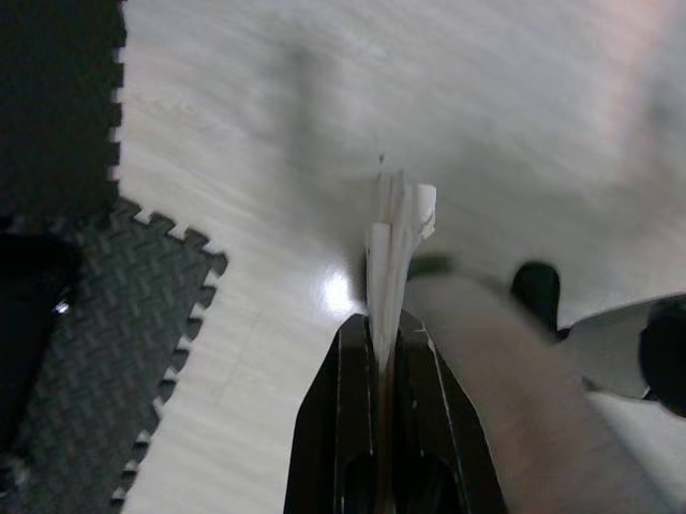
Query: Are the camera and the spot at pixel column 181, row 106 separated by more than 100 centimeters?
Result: No
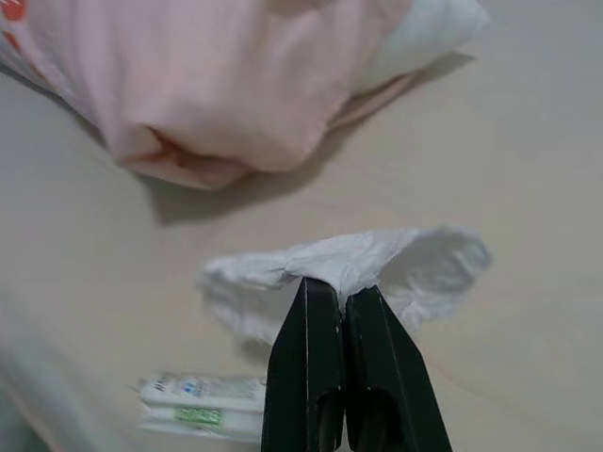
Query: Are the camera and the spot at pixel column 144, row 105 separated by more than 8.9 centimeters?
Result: Yes
